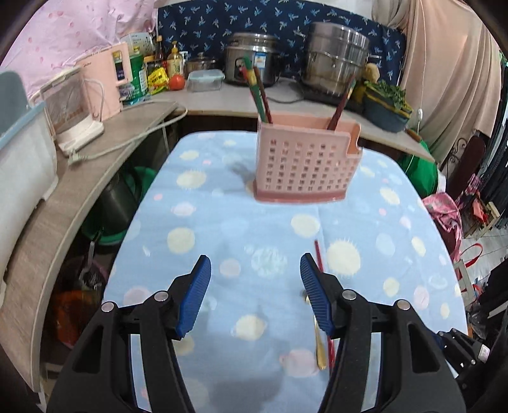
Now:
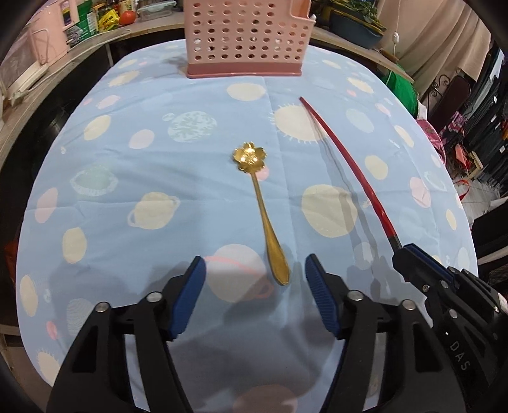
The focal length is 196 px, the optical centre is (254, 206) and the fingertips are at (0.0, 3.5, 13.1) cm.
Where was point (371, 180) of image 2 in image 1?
[385, 298]
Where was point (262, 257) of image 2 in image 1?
[313, 355]
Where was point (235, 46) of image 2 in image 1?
[299, 180]
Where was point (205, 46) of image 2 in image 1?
[275, 178]
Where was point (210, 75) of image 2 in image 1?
[276, 201]
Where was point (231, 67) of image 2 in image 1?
[293, 196]
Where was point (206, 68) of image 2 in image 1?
[273, 195]
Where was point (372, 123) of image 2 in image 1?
[394, 244]
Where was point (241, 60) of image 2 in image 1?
[302, 192]
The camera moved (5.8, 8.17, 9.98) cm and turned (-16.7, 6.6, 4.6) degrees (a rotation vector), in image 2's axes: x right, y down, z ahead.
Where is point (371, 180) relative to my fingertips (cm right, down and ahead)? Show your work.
In image 1: (385, 298)
Lens distortion: too large to triangulate
Estimated depth: about 18.1 cm
Right of the camera: about 12.6 cm
Down from the camera: about -2.7 cm
From the fingertips = (right, down, depth) - fingertips = (12.6, -2.7, 18.1) - (0.0, 3.5, 13.1) = (12.6, -6.2, 5.0) cm
Is that point where the fingertips would close? no
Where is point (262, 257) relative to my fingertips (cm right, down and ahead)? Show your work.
In image 1: (313, 355)
Lens distortion: too large to triangulate
Estimated depth: about 13.6 cm
Right of the camera: about 0.5 cm
Down from the camera: about 3.7 cm
From the fingertips = (right, down, depth) - fingertips = (0.5, 3.7, 13.6) - (0.0, 3.5, 13.1) = (0.5, 0.2, 0.5) cm
Is that point where the fingertips would close? yes
